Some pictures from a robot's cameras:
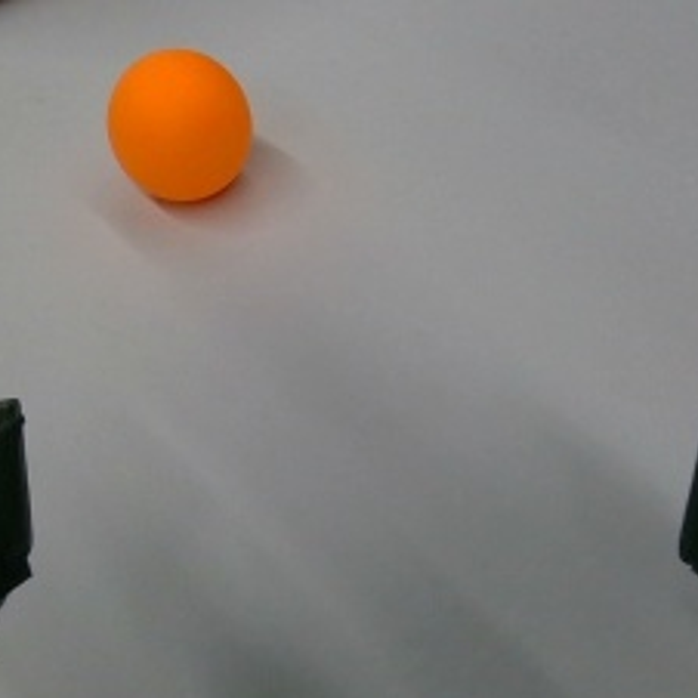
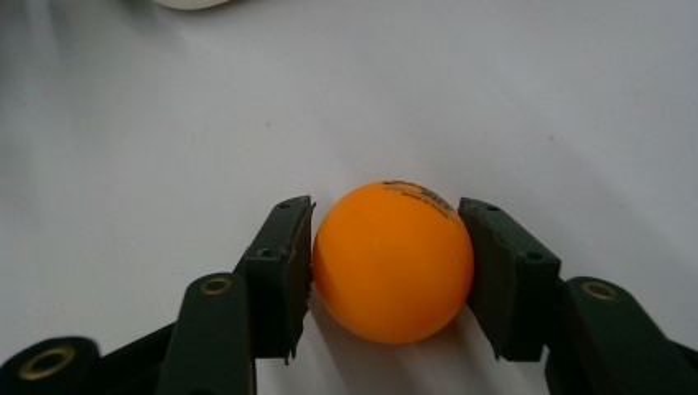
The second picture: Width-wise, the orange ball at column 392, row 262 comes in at 3.4 cm.
